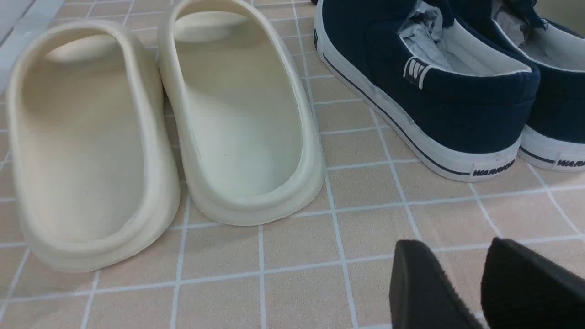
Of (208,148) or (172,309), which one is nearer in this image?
(172,309)

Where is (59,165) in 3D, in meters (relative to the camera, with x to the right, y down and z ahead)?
(-0.162, -0.003, 0.285)

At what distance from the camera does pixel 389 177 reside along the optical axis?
0.951ft

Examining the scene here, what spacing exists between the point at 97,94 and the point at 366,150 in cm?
22.0

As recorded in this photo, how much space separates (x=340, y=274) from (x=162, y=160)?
136 mm

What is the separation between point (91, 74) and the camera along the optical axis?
34.4 cm

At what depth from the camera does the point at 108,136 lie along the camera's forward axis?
30.7 cm

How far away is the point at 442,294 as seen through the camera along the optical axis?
0.090 metres

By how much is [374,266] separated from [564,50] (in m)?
0.239

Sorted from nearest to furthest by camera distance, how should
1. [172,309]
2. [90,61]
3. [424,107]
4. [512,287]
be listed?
[512,287]
[172,309]
[424,107]
[90,61]

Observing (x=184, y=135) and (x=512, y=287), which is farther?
(x=184, y=135)

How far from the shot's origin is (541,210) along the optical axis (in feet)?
0.866

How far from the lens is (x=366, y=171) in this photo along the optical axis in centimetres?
29.5

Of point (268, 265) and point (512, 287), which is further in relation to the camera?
point (268, 265)

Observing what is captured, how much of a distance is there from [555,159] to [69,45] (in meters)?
0.364

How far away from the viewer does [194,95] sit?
1.075 ft

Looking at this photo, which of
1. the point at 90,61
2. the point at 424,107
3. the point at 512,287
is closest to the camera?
the point at 512,287

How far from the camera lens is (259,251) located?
25.1 centimetres

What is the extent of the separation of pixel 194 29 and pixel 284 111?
0.133m

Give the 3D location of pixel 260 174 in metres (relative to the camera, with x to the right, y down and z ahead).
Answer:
(-0.023, 0.003, 0.278)

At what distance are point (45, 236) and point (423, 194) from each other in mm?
232

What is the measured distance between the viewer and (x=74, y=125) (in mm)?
314

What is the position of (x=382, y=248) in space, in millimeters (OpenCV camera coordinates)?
(53, 48, 249)
